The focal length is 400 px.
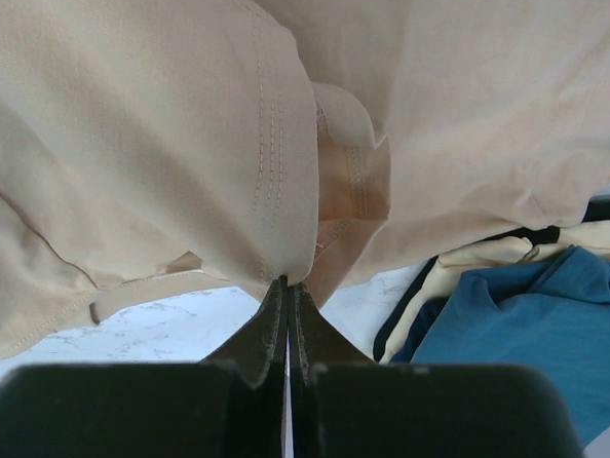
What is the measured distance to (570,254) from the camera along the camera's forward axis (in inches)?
9.78

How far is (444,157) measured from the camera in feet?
0.737

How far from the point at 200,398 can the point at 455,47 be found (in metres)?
0.182

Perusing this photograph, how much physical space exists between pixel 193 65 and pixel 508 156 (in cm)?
19.3

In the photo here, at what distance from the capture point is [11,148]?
16.2 centimetres

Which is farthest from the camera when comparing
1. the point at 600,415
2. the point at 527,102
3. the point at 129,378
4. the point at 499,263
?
the point at 600,415

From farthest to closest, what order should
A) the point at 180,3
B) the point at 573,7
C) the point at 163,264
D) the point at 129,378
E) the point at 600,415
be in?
the point at 600,415 → the point at 163,264 → the point at 573,7 → the point at 180,3 → the point at 129,378

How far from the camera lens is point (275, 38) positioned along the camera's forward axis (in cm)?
13.0

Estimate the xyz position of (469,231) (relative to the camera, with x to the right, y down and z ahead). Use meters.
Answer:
(0.103, 0.002, 0.254)

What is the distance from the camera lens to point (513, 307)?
0.753 ft

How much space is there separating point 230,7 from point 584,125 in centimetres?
21.0

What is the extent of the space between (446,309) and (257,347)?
0.645ft

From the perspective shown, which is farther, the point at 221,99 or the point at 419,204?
the point at 419,204

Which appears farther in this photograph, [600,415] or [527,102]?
[600,415]

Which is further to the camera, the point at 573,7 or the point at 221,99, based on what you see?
the point at 573,7

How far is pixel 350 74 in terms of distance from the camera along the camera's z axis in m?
0.171

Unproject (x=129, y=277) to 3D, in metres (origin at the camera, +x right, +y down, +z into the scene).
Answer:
(-0.108, 0.030, 0.243)

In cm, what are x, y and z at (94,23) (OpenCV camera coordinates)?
(-5.8, -5.7, 10.9)

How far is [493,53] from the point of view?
0.179m

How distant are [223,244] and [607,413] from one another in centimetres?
38.3

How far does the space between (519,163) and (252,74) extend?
0.615 ft

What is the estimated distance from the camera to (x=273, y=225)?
0.138 meters

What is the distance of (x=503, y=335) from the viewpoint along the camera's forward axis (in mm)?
243
